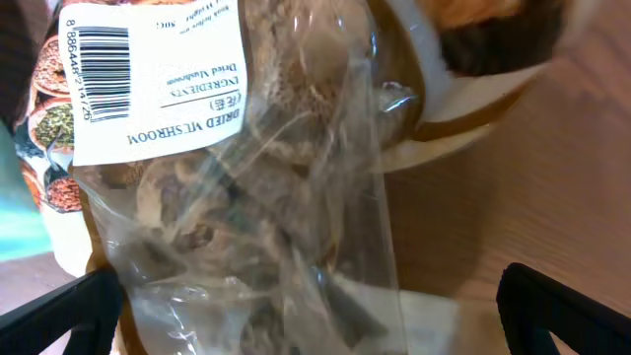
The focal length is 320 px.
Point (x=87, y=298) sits 8 cm from the camera.
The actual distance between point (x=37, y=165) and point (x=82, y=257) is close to 3 cm.
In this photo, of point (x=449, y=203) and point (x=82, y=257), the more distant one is point (x=449, y=203).
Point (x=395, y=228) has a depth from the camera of 15 cm.
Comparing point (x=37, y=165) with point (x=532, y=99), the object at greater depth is point (x=532, y=99).
